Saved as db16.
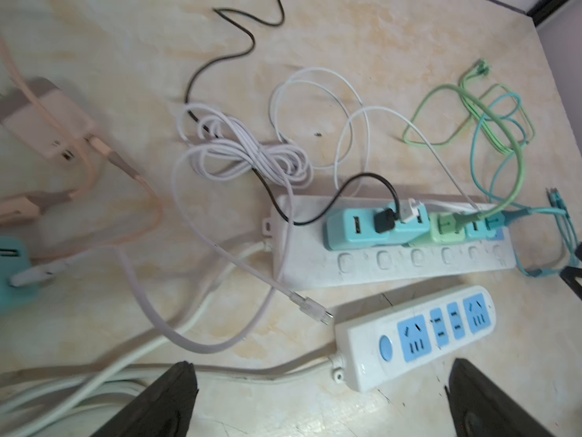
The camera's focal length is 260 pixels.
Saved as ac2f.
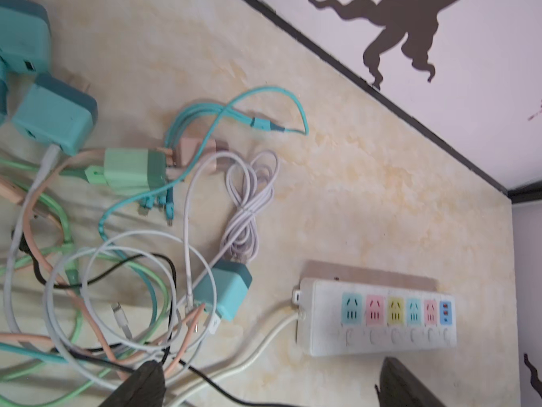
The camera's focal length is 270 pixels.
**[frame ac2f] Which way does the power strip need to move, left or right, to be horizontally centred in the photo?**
Left.

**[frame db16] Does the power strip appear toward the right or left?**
Right.

